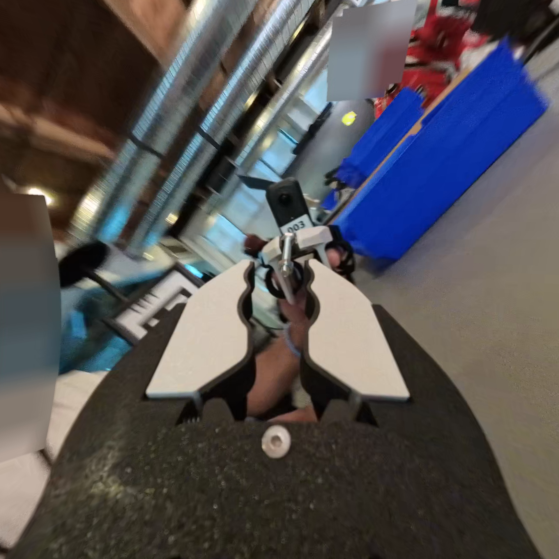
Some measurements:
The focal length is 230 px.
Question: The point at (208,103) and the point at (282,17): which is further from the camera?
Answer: The point at (208,103), it's more distant.

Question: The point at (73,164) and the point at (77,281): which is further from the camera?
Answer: The point at (73,164), it's more distant.

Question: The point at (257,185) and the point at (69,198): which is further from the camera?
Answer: The point at (69,198), it's more distant.

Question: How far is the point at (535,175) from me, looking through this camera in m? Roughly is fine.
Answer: Depth: 0.2 meters.

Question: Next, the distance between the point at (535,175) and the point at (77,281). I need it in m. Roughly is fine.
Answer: Looks like 2.1 meters.

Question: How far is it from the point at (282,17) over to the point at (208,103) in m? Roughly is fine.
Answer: Close to 1.3 meters.

